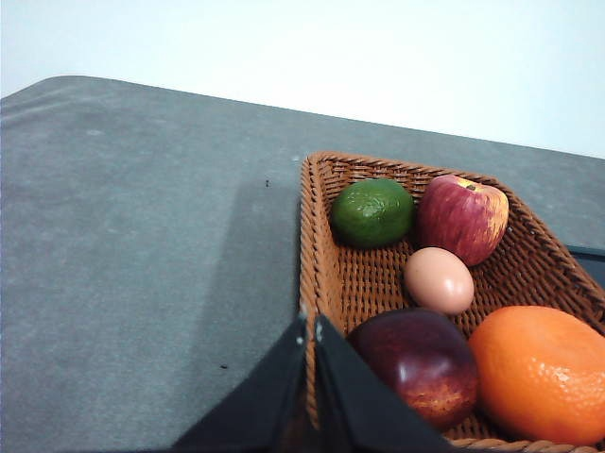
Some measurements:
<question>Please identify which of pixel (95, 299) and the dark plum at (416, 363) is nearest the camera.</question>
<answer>dark plum at (416, 363)</answer>
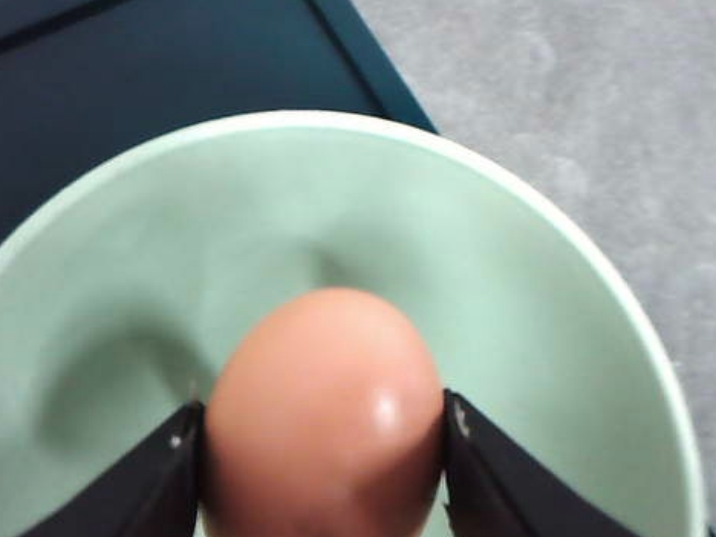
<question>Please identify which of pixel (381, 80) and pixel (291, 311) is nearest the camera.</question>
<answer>pixel (291, 311)</answer>
